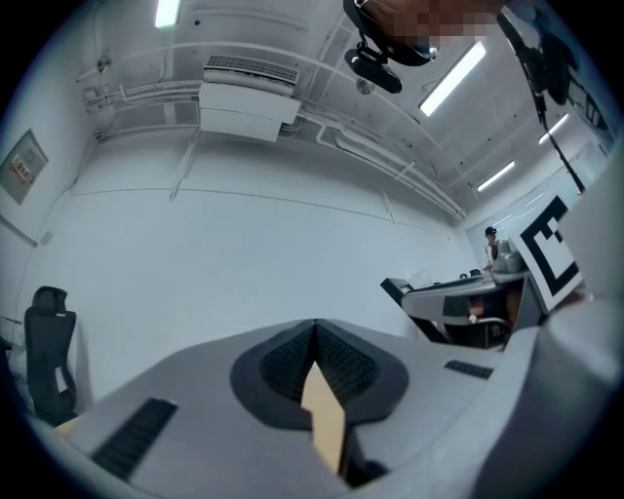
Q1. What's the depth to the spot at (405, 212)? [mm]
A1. 2082 mm.

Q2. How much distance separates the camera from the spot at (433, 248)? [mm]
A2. The camera is 2069 mm from the spot at (433, 248).

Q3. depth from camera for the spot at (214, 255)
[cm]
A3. Around 79.5 cm.

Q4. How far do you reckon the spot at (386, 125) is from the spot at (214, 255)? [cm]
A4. ~260.7 cm

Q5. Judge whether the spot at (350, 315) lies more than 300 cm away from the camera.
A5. Nope

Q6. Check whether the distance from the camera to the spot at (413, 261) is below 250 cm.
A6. Yep

